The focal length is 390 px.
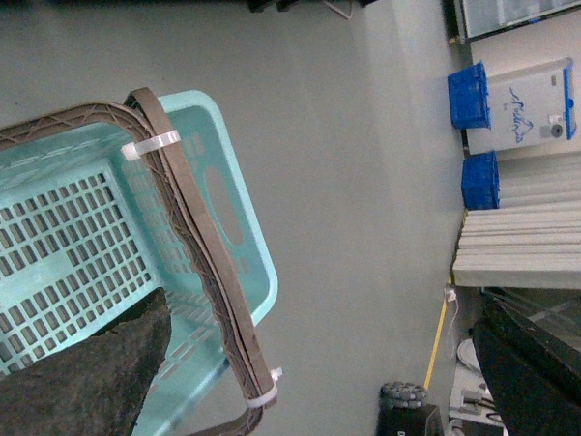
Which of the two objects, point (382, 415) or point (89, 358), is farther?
point (382, 415)

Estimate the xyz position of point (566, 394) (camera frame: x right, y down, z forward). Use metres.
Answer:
(0.052, 0.033, 0.071)

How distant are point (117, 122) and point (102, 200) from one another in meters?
0.334

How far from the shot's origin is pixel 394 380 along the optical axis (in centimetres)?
142.8

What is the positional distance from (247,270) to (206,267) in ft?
0.844

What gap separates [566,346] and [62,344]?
21.68 inches

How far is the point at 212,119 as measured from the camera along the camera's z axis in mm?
424

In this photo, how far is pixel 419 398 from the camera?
1.283 meters

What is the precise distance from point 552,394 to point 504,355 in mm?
14

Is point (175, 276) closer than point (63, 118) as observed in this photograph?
No

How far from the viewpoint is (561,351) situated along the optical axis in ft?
0.245

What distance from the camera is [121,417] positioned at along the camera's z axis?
0.077 m

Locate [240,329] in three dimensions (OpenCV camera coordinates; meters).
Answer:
(-0.037, 0.081, 0.279)

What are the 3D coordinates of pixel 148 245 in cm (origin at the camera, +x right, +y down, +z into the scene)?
(-20.8, 4.0, 56.4)

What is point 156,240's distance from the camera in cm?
55.7

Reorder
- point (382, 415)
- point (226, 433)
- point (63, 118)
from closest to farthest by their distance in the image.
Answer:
point (63, 118) → point (226, 433) → point (382, 415)

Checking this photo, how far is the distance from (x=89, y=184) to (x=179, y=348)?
24.8 centimetres

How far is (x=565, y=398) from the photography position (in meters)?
0.070

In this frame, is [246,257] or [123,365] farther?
[246,257]

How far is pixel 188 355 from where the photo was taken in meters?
0.435

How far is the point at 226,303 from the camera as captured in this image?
26.9 cm

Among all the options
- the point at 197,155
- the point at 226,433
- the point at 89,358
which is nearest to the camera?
the point at 89,358
